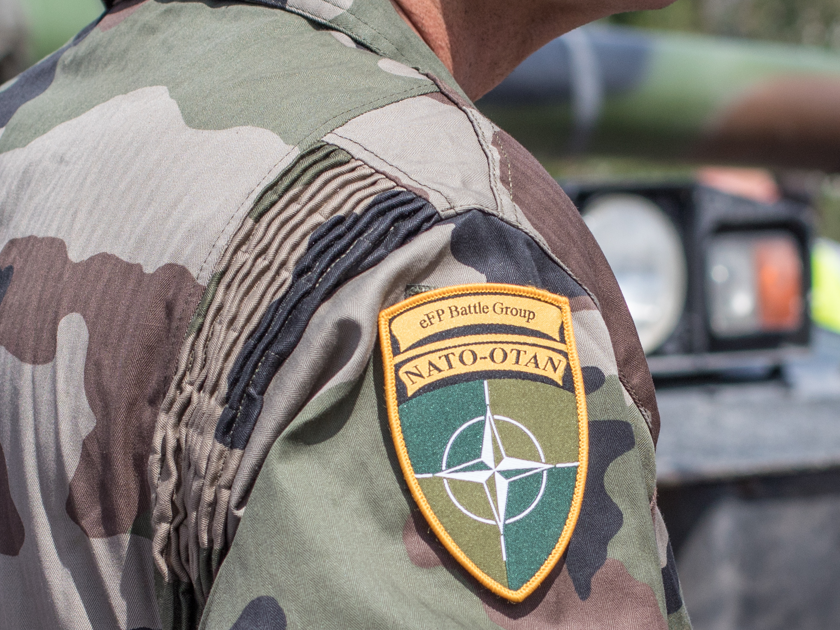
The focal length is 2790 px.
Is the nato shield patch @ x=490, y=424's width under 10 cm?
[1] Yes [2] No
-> 1
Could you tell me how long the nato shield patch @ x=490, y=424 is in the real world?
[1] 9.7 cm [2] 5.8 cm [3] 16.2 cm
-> 1
